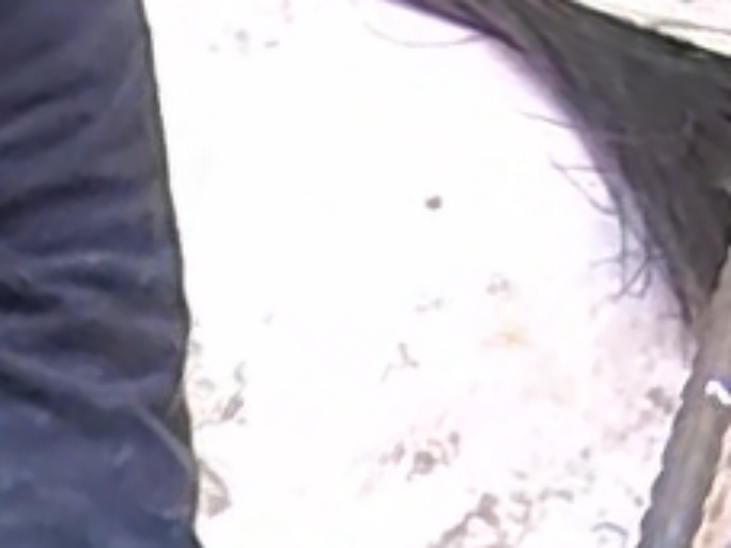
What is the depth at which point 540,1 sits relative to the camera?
2.618 ft

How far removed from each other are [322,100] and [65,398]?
470 mm

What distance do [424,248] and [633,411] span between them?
11.0 cm

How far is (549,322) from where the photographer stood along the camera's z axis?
0.676 m

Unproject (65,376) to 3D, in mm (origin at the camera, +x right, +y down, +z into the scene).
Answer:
(-53, 18, 323)

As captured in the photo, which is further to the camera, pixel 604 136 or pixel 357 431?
pixel 604 136

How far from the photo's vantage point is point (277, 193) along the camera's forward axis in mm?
744

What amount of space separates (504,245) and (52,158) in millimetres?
389

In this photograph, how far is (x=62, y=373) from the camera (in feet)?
1.059

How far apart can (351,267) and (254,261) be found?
0.126 ft

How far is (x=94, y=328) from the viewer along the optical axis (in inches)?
12.91

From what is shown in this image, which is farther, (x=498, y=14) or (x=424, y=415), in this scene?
(x=498, y=14)

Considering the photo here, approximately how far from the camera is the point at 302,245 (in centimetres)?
71.6

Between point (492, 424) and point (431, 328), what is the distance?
0.155ft

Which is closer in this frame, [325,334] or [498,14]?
[325,334]

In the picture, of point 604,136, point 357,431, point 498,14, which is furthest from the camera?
point 498,14

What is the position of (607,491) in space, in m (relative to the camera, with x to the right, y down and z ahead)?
(0.082, 0.074, 0.623)

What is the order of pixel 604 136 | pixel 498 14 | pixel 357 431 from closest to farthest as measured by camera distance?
pixel 357 431 < pixel 604 136 < pixel 498 14

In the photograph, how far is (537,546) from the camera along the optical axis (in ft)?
1.995

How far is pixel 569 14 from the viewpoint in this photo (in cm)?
79.3

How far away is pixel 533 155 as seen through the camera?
726 mm

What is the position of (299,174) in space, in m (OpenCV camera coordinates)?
(-0.027, -0.041, 0.751)

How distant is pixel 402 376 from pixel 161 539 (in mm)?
341
